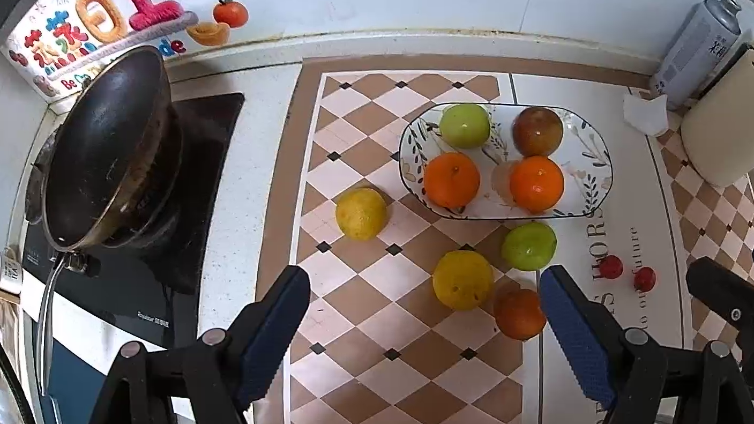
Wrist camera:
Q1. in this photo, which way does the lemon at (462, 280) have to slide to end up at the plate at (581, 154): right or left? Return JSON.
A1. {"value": "right"}

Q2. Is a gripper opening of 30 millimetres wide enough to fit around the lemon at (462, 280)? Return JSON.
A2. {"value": false}

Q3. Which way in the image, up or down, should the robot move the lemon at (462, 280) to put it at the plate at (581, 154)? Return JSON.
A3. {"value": "up"}

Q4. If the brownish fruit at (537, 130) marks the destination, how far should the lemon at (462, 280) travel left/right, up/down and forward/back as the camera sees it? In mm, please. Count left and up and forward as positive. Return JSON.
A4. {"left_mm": -96, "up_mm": 153, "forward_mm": 67}

